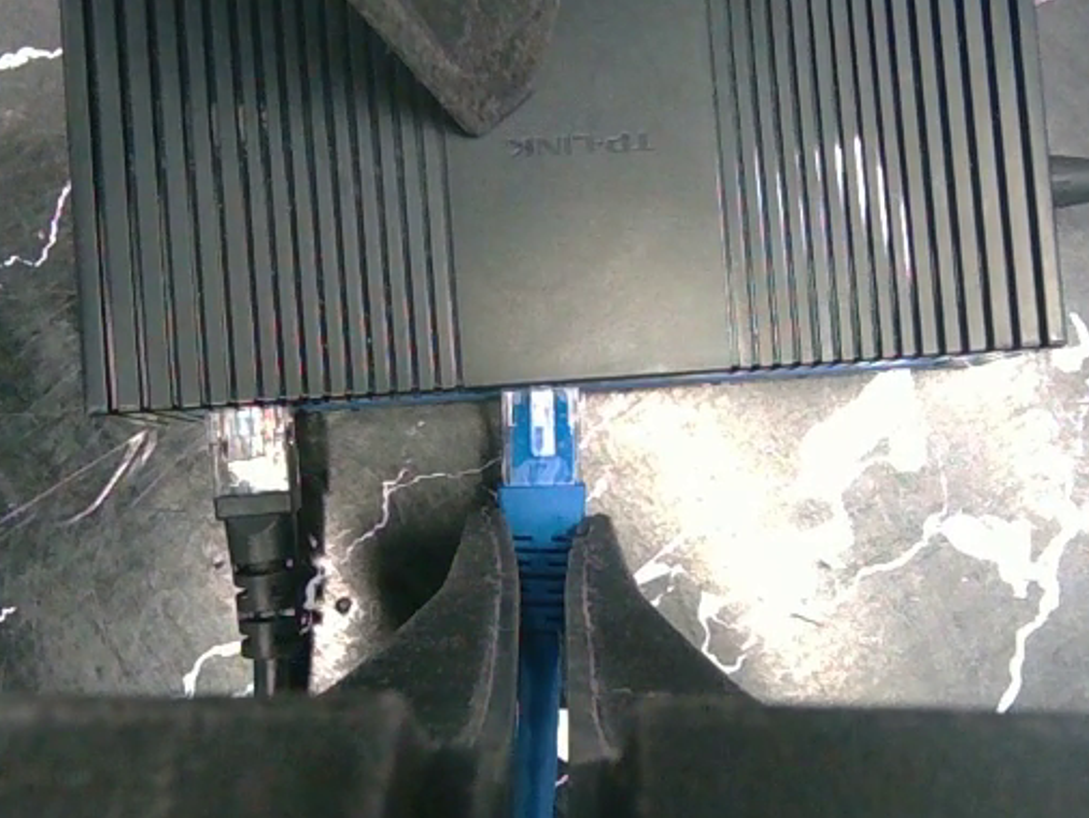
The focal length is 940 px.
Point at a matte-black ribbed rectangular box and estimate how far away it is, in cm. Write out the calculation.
Position in the image: (750, 201)
Edge pixels: (72, 178), (1041, 124)
Apparent span = √((1041 - 72)² + (178 - 124)²) = 971 px
Real span ≈ 13.9 cm
Distance from the camera = focal length · real span / apparent span = 940 · 13.9 / 971 = 13.5 cm
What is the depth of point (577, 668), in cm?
8.6
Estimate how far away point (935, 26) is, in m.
0.14
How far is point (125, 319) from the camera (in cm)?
12.7
